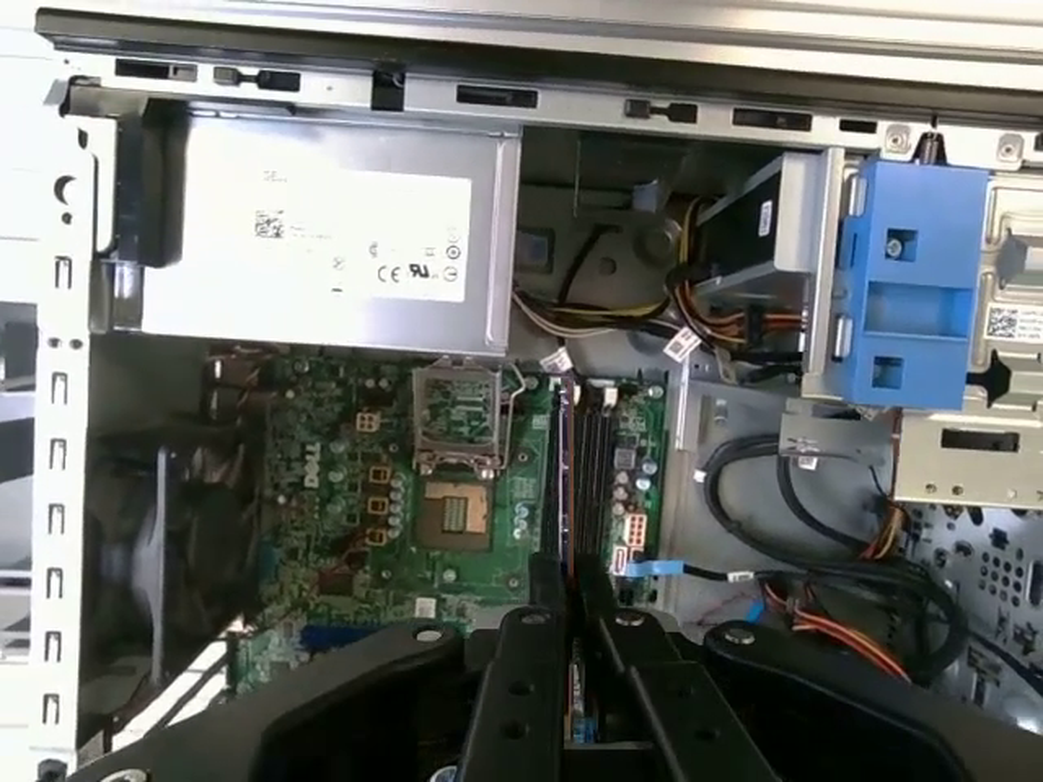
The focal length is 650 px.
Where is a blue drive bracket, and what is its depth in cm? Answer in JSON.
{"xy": [910, 245], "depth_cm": 21.7}
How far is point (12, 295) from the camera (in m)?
0.38
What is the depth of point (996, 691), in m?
0.30
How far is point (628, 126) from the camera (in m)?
0.21
